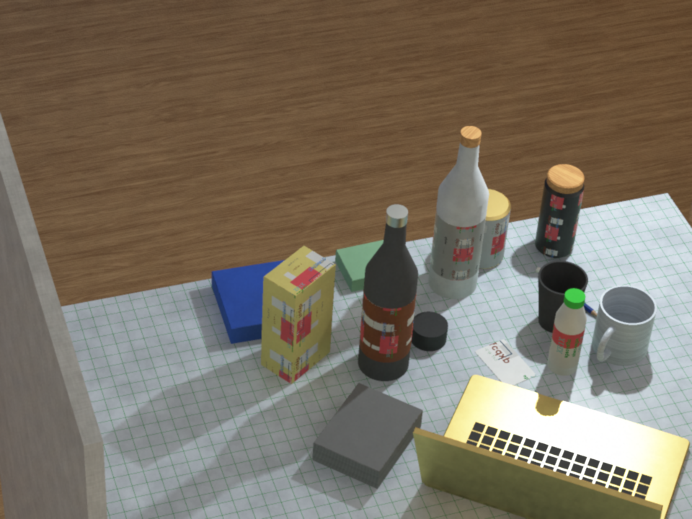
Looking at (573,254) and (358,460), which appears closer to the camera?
(358,460)

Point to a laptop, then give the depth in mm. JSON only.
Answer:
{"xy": [553, 447], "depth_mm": 2694}

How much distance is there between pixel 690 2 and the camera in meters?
5.02

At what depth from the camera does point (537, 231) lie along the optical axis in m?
3.00

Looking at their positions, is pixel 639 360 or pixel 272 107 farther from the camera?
pixel 272 107

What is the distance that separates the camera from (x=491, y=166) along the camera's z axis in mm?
4482

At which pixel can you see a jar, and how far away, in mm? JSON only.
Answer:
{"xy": [559, 210], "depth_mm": 2933}

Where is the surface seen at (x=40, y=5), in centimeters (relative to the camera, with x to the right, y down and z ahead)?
(-78.5, -65.4, 486.5)

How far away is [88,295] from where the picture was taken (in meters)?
4.09

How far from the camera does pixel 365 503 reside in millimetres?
2618

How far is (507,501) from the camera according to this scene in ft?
8.45

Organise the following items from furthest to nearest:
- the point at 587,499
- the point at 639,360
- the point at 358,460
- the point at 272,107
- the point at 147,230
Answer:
1. the point at 272,107
2. the point at 147,230
3. the point at 639,360
4. the point at 358,460
5. the point at 587,499

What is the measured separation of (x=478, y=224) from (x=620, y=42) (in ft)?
7.10

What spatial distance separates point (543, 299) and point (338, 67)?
6.548 ft

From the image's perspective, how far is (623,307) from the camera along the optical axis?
2870 millimetres

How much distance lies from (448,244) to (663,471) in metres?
0.47

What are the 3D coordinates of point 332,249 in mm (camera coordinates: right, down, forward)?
(-30, -23, 4242)

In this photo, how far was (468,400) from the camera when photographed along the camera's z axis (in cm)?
275.5

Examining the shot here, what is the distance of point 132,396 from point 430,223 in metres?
1.68
